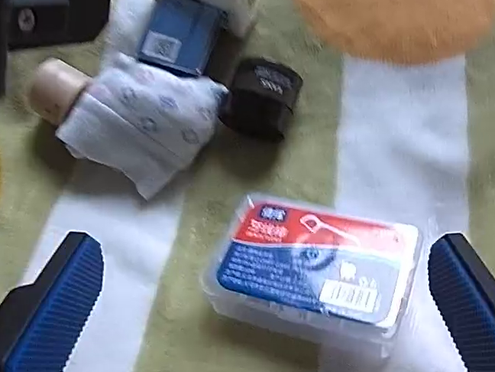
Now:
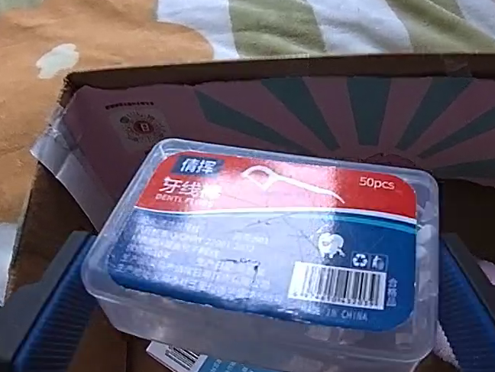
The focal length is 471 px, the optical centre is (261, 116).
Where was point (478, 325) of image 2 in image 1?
on the gripper
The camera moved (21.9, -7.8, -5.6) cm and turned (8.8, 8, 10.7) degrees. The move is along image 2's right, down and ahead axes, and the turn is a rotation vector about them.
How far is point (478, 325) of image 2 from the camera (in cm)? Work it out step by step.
In image 1: it moves with the camera, so can't triangulate
Estimated depth ≈ 8.0 cm
